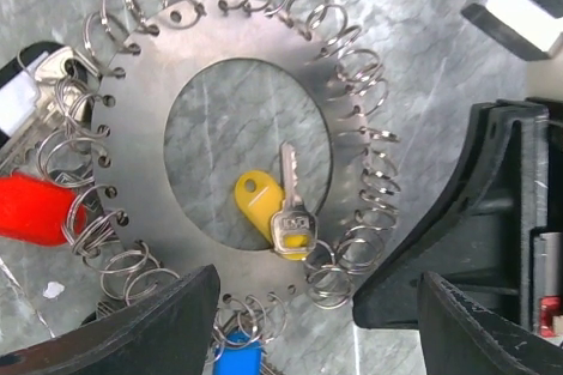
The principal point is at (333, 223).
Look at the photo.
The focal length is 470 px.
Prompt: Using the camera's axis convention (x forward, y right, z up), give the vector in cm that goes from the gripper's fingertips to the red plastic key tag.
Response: 0.9, -10.1, 2.3

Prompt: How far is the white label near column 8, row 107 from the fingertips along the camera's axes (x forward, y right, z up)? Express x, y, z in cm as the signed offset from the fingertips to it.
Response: 0.8, -10.4, 5.7

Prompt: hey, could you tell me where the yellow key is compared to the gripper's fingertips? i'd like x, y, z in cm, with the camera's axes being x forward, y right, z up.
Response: 6.7, -2.8, 3.0

